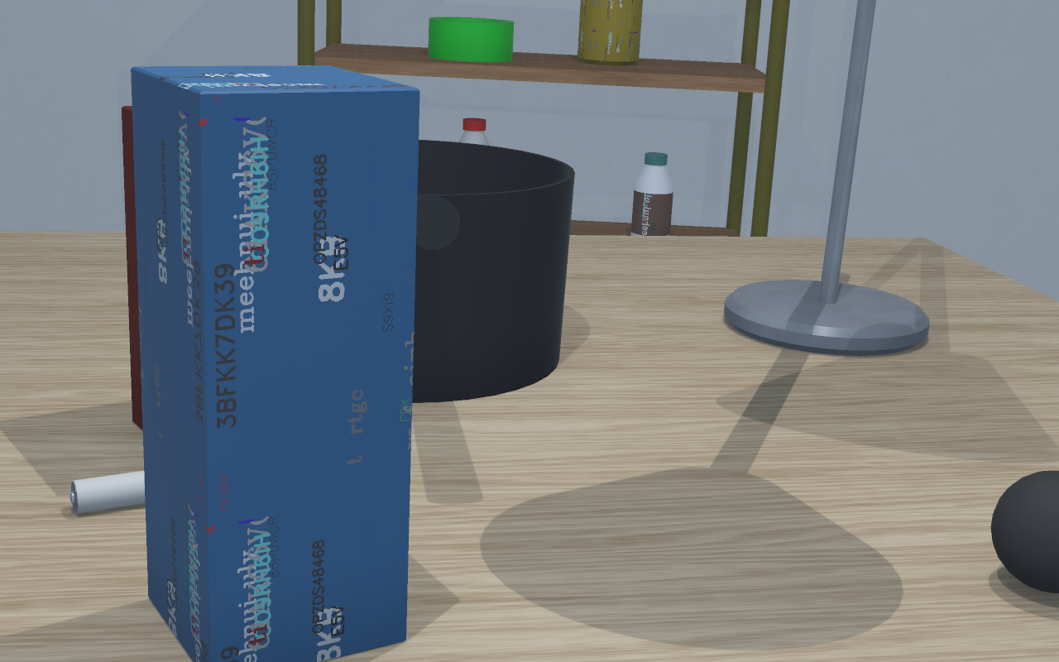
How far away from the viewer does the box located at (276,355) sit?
0.435 metres

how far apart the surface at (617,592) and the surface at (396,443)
0.124 metres

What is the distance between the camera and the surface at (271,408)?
0.439 metres

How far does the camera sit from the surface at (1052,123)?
3.220 metres

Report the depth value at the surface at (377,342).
0.453 metres

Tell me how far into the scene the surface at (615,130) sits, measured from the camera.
3.238 metres

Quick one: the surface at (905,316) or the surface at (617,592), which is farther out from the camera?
the surface at (905,316)

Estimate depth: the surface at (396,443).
0.467 metres

